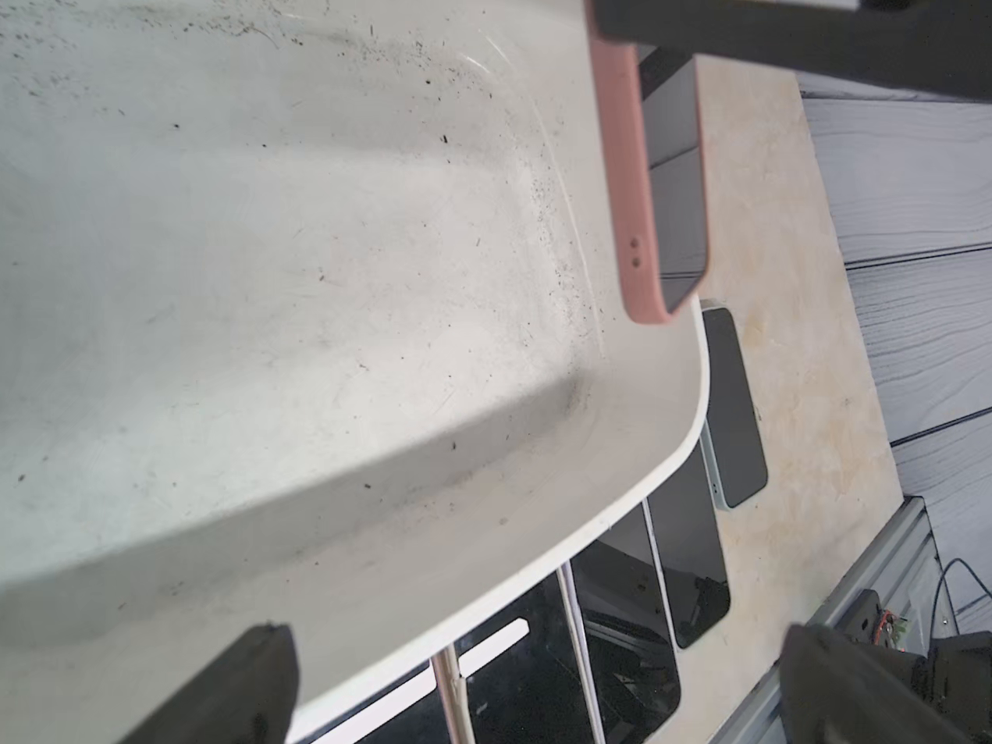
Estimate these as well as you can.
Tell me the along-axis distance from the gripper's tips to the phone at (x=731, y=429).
28.1 centimeters
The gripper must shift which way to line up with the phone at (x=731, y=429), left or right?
right
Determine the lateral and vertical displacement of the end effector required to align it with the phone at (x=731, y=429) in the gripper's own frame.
17.1 centimeters to the right, then 16.6 centimeters down
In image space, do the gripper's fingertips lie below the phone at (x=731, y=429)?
yes
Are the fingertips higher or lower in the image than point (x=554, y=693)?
higher
